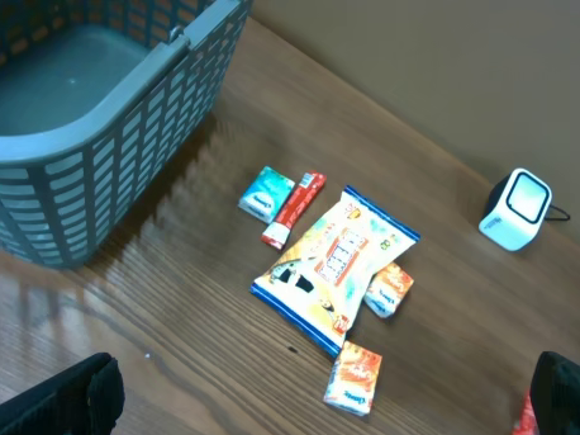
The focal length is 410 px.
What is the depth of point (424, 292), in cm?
63.3
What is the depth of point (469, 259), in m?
0.70
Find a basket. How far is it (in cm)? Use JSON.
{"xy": [71, 84], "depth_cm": 54.7}
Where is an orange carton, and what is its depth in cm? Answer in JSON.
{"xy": [356, 368], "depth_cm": 50.1}
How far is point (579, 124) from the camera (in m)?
0.69
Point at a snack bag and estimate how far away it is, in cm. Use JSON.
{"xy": [314, 284], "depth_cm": 53.7}
